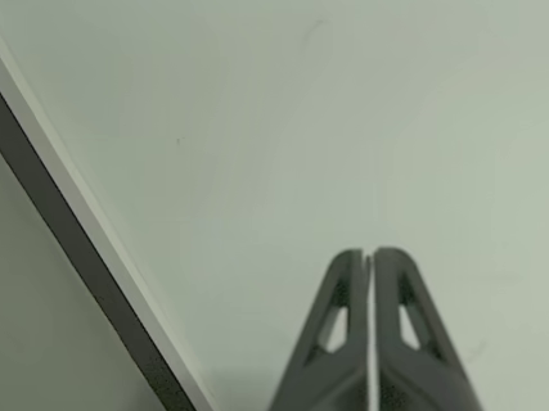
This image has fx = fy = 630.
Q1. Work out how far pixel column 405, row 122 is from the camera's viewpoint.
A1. It's roughly 24.2 inches from the lens.

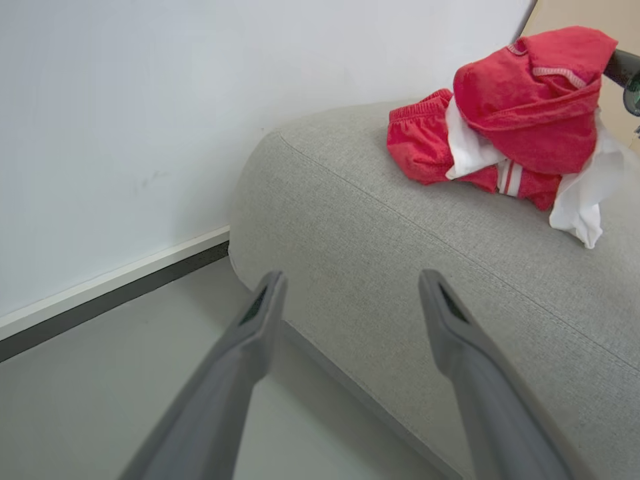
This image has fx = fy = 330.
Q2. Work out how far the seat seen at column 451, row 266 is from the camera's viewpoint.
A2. It's roughly 11.7 inches from the lens.

